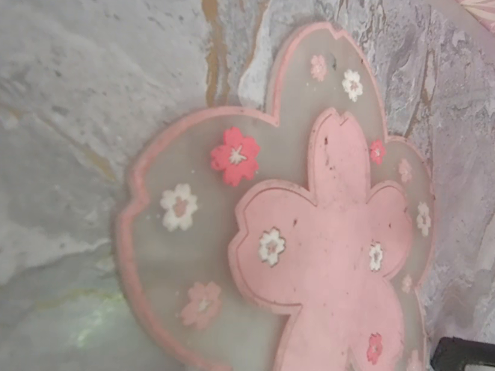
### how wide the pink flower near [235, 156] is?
~1.4 cm

